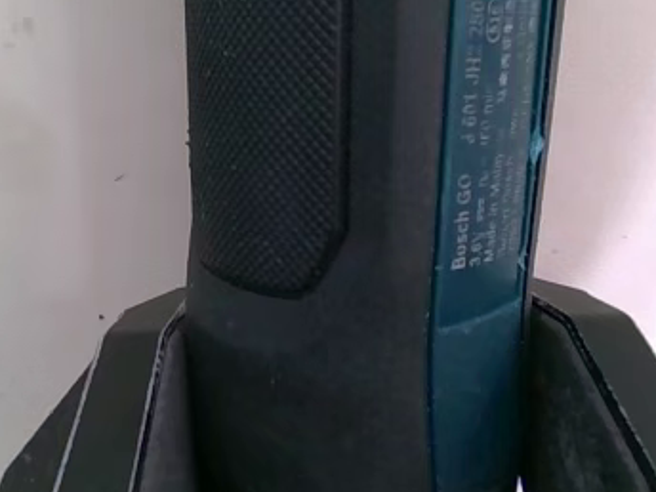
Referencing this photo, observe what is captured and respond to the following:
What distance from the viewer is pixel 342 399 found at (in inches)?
2.81

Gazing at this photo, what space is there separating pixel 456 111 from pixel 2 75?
78mm

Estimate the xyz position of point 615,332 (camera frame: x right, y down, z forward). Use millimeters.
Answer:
(28, 9, 74)

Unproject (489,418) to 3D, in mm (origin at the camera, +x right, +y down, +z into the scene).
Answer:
(16, 18, 77)

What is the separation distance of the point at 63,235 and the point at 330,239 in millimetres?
66

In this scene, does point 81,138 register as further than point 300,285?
Yes

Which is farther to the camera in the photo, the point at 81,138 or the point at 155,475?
the point at 81,138

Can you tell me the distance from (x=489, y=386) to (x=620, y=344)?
0.013 m

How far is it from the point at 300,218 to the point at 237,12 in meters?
0.019

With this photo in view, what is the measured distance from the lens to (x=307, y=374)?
72mm

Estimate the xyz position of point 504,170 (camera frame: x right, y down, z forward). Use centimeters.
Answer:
(1.6, -0.7, 6.9)

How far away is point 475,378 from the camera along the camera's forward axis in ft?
0.242

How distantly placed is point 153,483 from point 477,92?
1.75 inches

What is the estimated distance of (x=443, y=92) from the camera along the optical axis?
0.064 metres

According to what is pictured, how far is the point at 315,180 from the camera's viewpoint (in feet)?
0.219

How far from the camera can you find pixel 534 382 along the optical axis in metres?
0.081

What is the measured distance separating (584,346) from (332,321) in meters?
0.025

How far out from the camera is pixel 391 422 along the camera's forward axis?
2.83 inches

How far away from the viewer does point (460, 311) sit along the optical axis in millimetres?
71

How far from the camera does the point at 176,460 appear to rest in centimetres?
7.4
